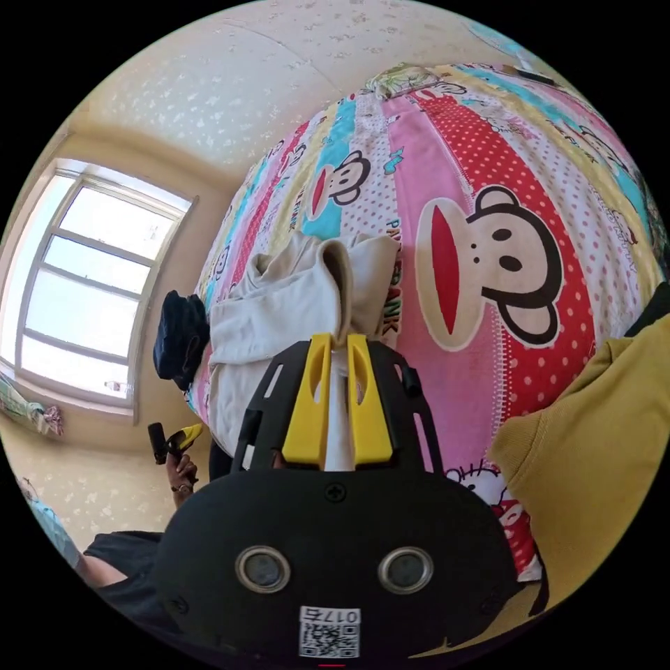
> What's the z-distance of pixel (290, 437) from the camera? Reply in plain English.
Relative to the camera, pixel (290, 437) sits at a depth of 2.5 in.
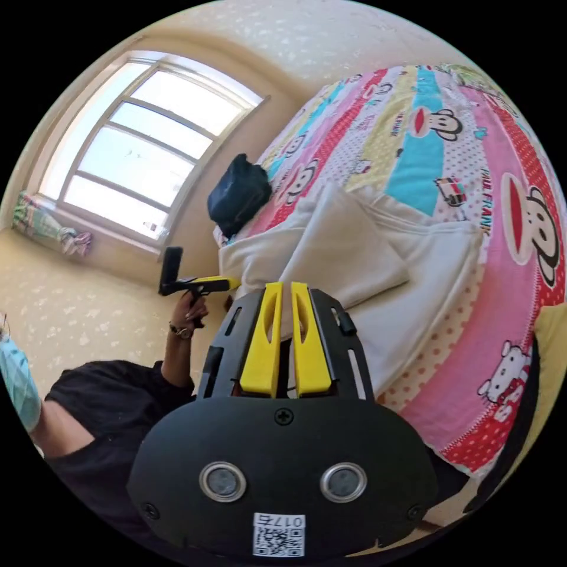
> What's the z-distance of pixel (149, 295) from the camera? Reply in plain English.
Relative to the camera, pixel (149, 295) sits at a depth of 42.7 in.
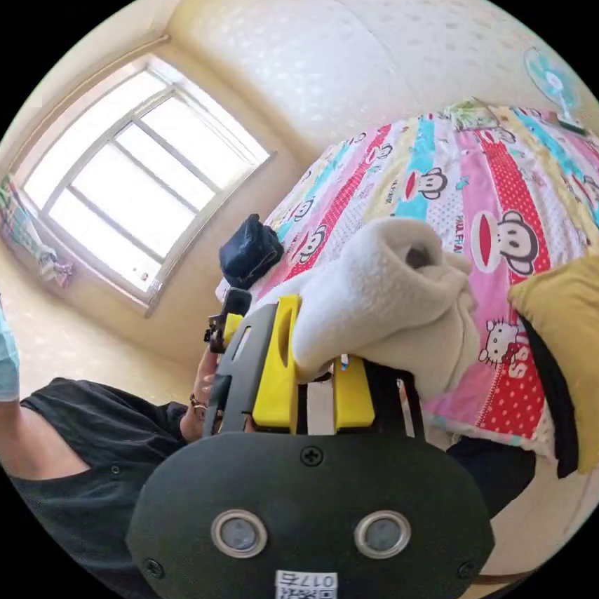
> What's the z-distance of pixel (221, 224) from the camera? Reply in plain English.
Relative to the camera, pixel (221, 224) sits at a depth of 56.3 in.
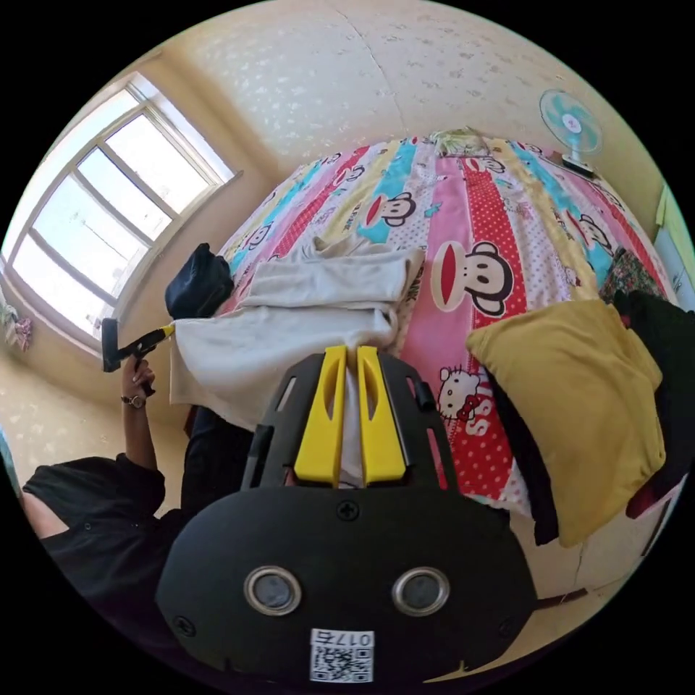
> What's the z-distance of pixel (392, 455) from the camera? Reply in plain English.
Relative to the camera, pixel (392, 455) sits at a depth of 2.5 in.
